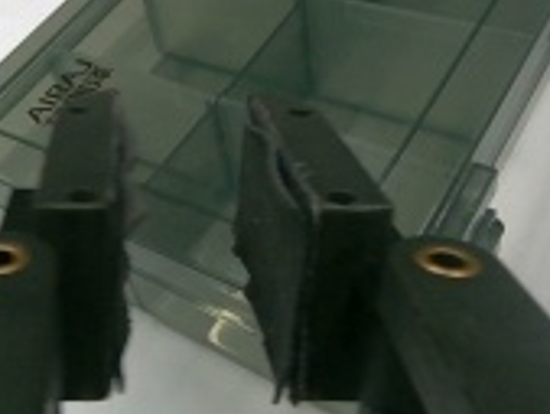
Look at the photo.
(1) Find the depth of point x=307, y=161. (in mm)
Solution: 95mm
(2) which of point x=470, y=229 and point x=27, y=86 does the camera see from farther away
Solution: Point x=27, y=86
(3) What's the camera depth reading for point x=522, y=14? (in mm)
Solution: 189mm
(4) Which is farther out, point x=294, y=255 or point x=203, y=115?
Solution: Point x=203, y=115
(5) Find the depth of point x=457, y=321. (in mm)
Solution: 73mm
